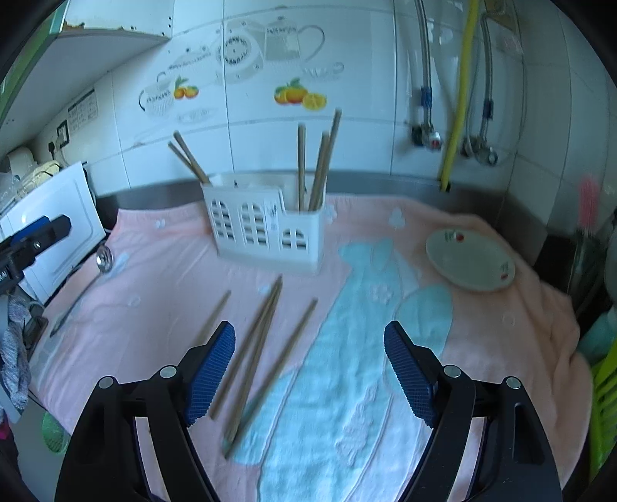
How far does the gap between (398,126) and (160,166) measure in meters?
0.54

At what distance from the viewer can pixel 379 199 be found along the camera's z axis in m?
0.45

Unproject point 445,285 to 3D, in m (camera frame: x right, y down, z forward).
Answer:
(0.228, 0.038, 0.343)

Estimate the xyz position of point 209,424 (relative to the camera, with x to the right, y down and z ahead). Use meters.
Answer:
(-0.103, 0.170, 0.191)

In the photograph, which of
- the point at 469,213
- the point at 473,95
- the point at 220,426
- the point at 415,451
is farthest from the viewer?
the point at 469,213

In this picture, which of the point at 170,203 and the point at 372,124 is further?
the point at 170,203

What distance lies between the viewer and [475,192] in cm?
41.6

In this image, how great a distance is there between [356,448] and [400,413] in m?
0.06

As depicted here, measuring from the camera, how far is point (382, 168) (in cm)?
44.3

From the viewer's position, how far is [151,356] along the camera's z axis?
0.822 feet

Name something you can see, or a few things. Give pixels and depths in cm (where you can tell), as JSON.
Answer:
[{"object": "small plate", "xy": [470, 258], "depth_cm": 38.2}, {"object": "white slotted caddy", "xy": [266, 224], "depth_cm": 33.9}, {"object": "green rack", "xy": [606, 370]}, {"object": "metal slotted spoon", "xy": [103, 258], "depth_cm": 38.5}]

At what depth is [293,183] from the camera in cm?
35.1

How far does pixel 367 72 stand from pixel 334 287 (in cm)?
39.5

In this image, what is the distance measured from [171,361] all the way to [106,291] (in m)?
0.24

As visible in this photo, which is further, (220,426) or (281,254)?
(281,254)

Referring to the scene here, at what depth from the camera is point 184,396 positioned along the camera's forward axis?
62 millimetres

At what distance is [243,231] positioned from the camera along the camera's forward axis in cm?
36.1

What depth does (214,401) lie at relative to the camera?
0.21 m
